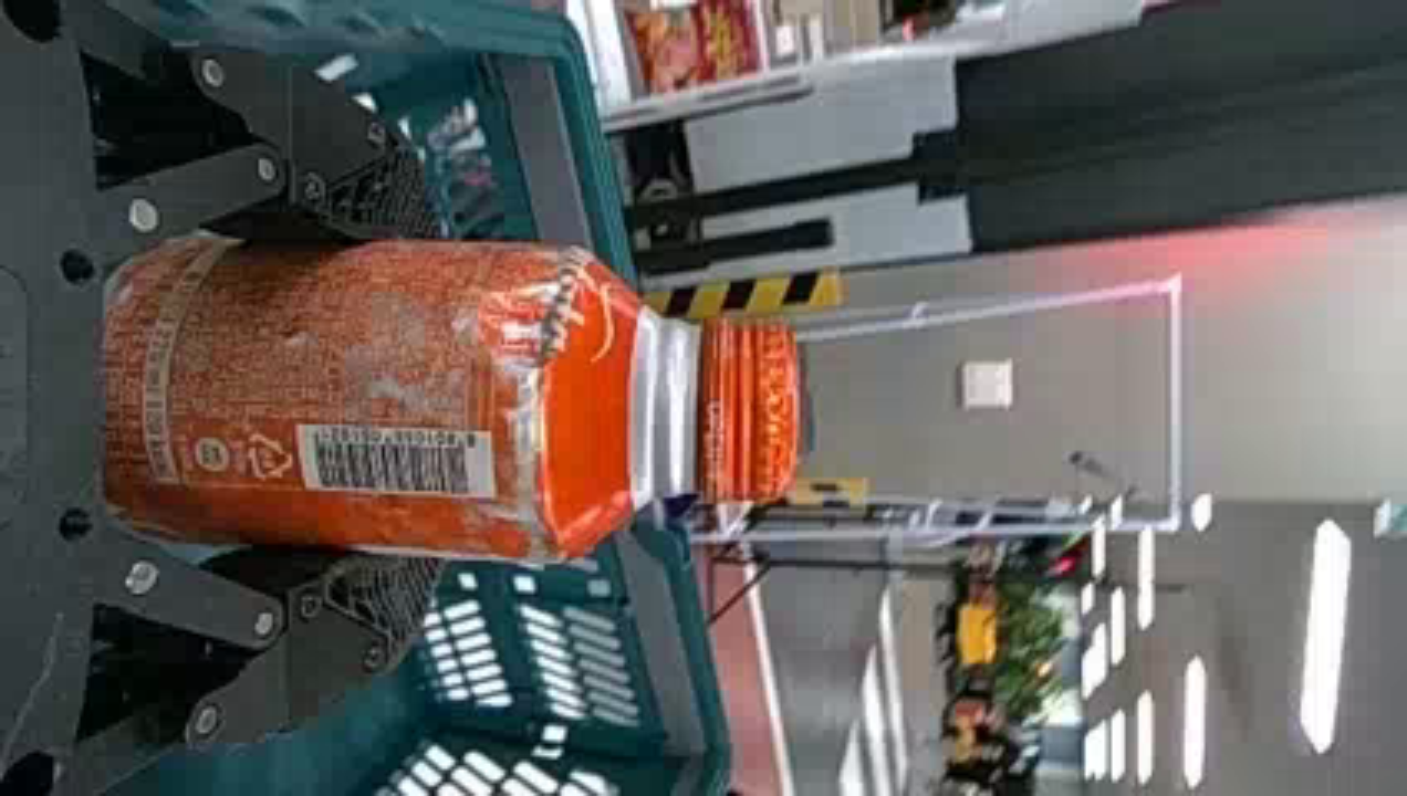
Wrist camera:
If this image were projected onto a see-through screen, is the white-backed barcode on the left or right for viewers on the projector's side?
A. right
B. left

B. left

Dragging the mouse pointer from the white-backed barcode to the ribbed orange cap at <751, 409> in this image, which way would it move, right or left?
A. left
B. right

B. right

